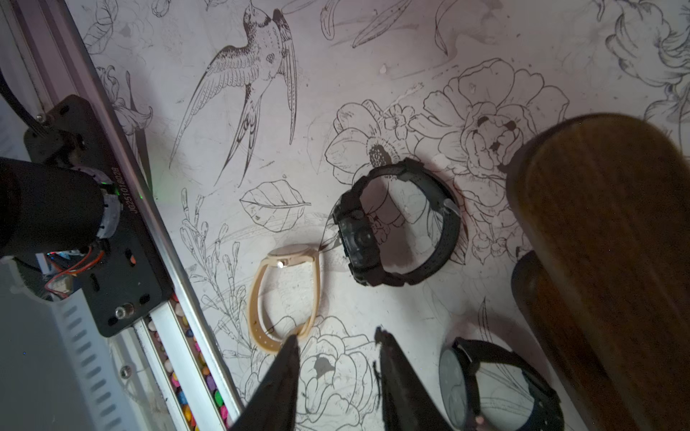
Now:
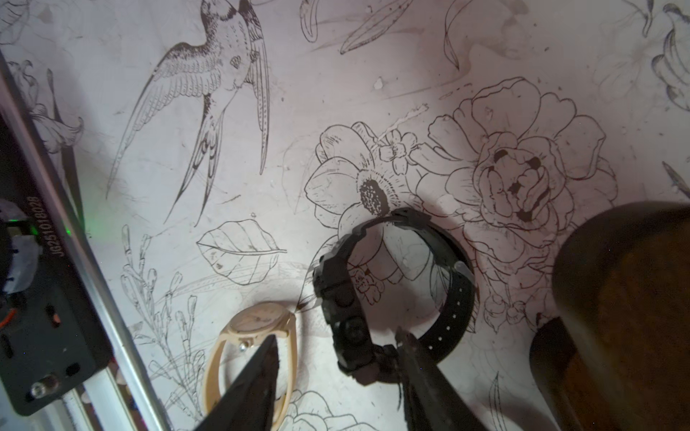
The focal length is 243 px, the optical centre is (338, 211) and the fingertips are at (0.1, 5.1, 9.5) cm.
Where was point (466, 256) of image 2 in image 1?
[455, 200]
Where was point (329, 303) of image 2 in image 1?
[345, 220]
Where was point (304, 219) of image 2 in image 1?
[325, 178]
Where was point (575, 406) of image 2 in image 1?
[544, 311]
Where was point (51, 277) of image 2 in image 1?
[129, 228]
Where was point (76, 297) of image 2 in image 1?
[147, 244]
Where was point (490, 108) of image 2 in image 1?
[473, 84]
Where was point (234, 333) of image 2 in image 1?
[273, 257]
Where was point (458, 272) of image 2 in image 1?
[447, 208]
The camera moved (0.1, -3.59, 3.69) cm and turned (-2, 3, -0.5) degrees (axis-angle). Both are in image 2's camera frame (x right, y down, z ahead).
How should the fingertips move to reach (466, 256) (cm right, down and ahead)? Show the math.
Match in image 1: (455, 200)
Lens distortion: small
With the camera's turn undone = (455, 200) rotated by (2, -3, 0.5) degrees = (440, 193)
Parallax in y = 193 - 256 = -63 px
Pixels from centre = 193 - 211 = -18 px
Depth = (focal length · move down - pixels from centre · move ahead) / parallax = (243 · (-3.59) - (-18) · 3.69) / (-63) = (-872.37 - (-66.42)) / (-63) = -805.95 / (-63) = 12.8 cm
Right of the camera ≈ 6.7 cm
Down from the camera ≈ 2.2 cm
Offset = (right, down, depth) - fingertips = (6.7, 2.2, 12.8) - (0.1, 5.1, 9.5) = (6.6, -2.9, 3.3) cm
Is that point where the fingertips would close? no
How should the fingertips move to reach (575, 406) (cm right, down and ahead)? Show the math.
Match in image 1: (544, 311)
Lens distortion: small
With the camera's turn undone = (544, 311) rotated by (2, -3, 0.5) degrees = (520, 299)
Parallax in y = 299 - 406 = -107 px
Pixels from centre = 299 - 211 = 88 px
Depth = (focal length · move down - pixels from centre · move ahead) / parallax = (243 · (-3.59) - 88 · 3.69) / (-107) = (-872.37 - 324.72) / (-107) = -1197.09 / (-107) = 11.2 cm
Right of the camera ≈ 10.9 cm
Down from the camera ≈ 8.4 cm
Offset = (right, down, depth) - fingertips = (10.9, 8.4, 11.2) - (0.1, 5.1, 9.5) = (10.8, 3.3, 1.7) cm
Is that point where the fingertips would close? no
